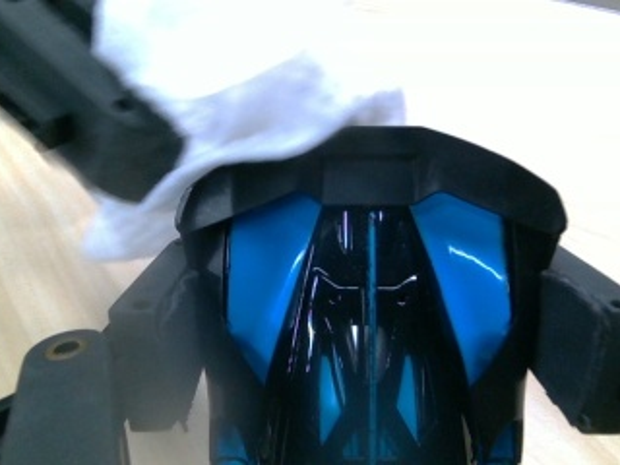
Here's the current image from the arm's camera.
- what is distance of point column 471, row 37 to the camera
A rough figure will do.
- 36 centimetres
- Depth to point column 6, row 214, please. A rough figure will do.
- 27 centimetres
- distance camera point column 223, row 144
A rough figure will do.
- 8 centimetres
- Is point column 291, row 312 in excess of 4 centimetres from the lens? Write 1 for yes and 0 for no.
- 1
